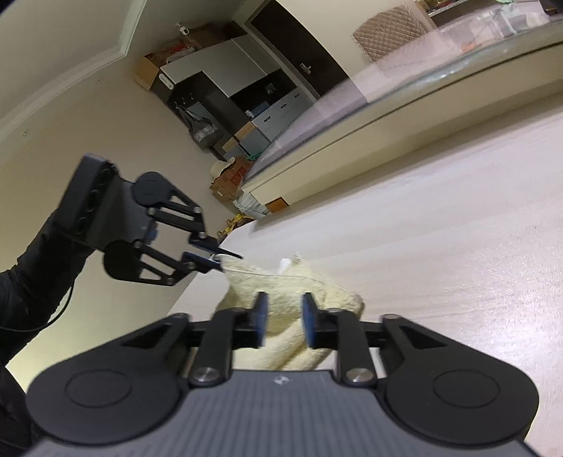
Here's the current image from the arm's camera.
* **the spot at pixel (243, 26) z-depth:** 2633 mm
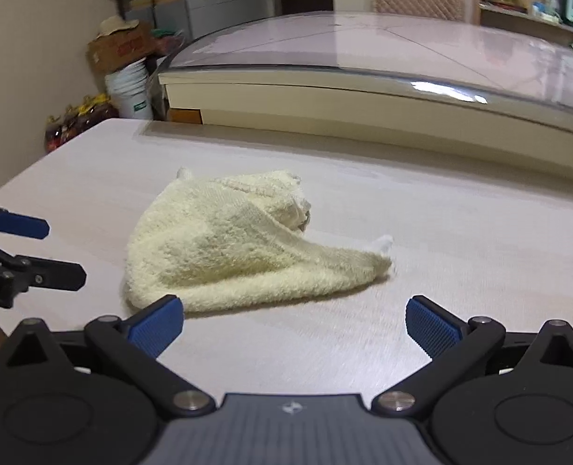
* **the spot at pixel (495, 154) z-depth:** 354 mm
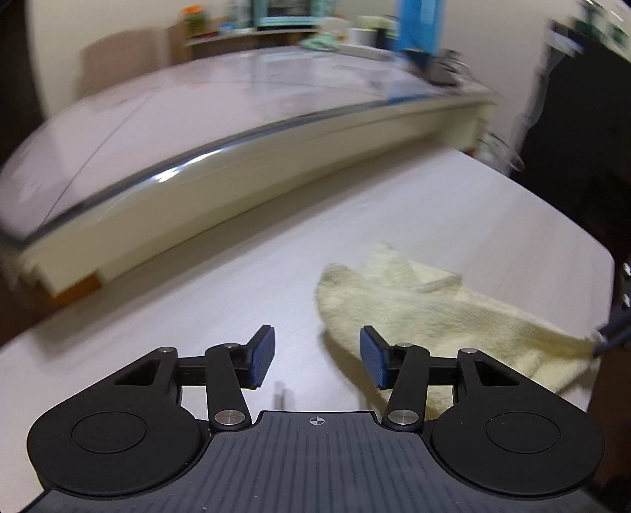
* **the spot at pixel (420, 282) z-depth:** 229 mm
